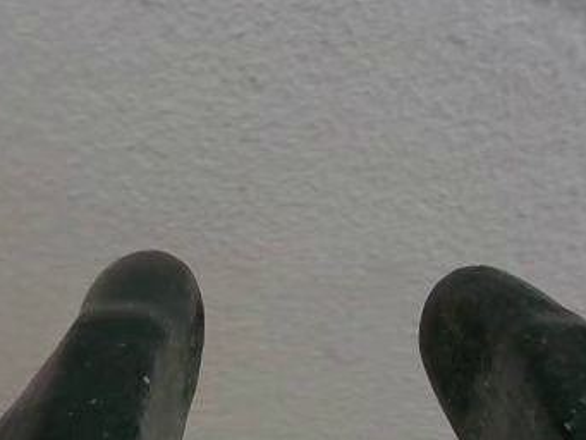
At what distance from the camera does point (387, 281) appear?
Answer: 19.4 centimeters
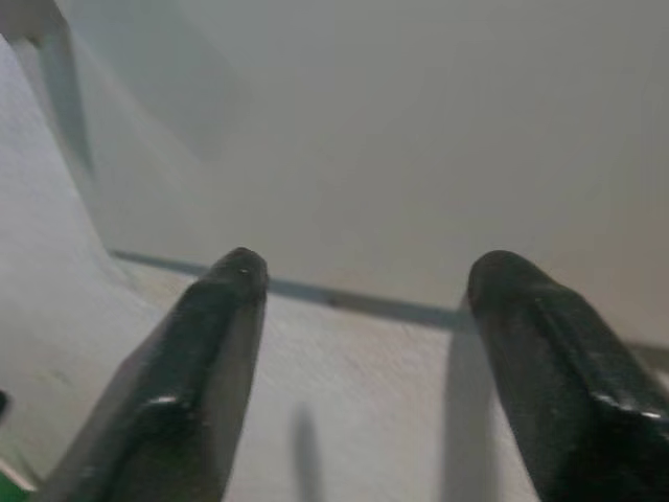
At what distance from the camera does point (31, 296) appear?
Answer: 34.7 centimeters
